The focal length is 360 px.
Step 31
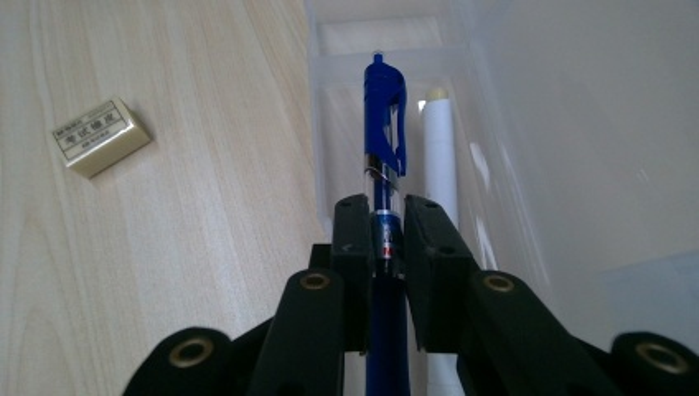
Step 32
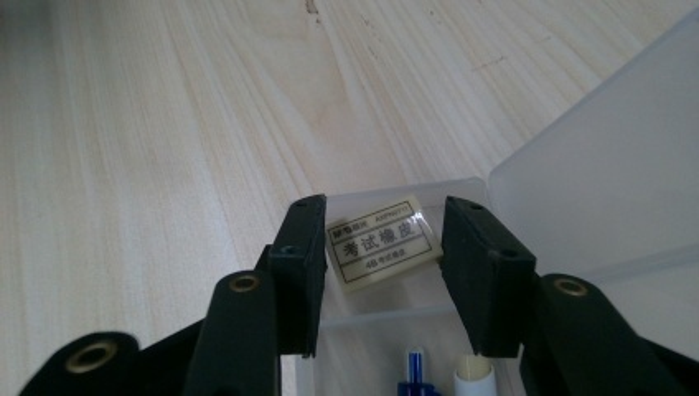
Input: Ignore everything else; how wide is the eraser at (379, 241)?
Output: I'd estimate 0.6 inches.
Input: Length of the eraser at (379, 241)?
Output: close to 1.0 inches
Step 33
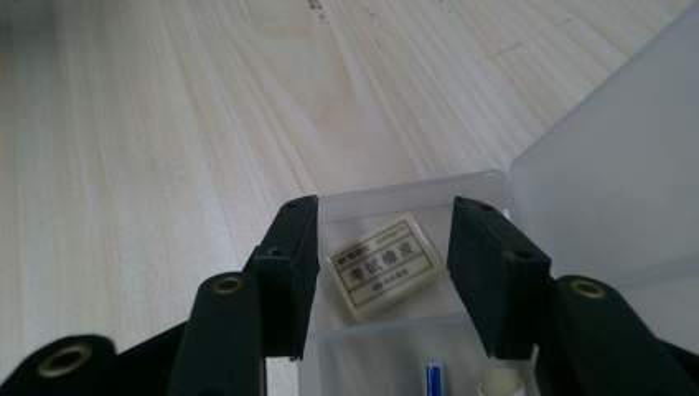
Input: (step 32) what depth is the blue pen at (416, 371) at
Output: Roughly 4.5 inches.
